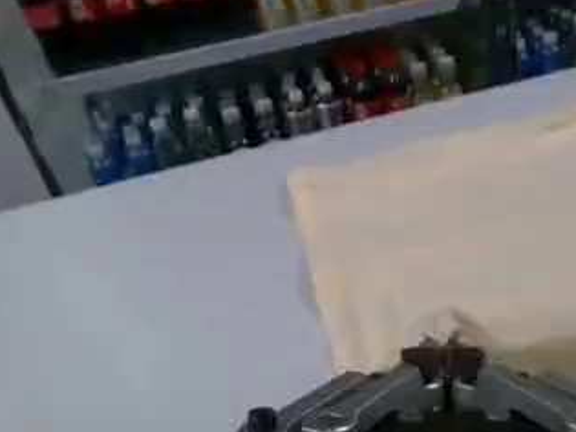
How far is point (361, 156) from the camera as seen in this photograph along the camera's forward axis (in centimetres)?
54.6

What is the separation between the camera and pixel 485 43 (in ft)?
4.11

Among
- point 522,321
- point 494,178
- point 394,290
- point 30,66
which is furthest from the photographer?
point 30,66

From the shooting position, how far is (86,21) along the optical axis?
1259 millimetres

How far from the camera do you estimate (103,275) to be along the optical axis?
47.9cm

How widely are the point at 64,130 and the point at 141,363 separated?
1125mm

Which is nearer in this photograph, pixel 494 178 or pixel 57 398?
pixel 57 398

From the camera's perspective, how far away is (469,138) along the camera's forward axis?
1.713ft

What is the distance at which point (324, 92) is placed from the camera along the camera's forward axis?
1.36m

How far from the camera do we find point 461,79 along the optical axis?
1.43 metres

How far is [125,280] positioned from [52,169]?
3.005 feet

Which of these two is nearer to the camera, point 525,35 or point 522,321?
point 522,321

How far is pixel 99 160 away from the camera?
4.534 ft

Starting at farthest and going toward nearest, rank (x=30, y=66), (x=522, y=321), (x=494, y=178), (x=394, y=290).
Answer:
(x=30, y=66), (x=494, y=178), (x=394, y=290), (x=522, y=321)

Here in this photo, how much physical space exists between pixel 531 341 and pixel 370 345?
0.292 ft

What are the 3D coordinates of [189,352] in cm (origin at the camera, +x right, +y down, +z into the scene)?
(-5.6, 8.1, 37.9)

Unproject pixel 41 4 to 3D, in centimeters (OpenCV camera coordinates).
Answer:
(-45.9, -40.4, 125.1)

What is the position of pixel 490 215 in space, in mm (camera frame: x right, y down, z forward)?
(146, -1, 417)

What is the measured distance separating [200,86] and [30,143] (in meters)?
0.41

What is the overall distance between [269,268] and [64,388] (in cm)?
14.1

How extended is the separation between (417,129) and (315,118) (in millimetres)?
824

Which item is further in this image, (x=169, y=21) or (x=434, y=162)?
(x=169, y=21)

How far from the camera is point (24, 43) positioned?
128.2cm
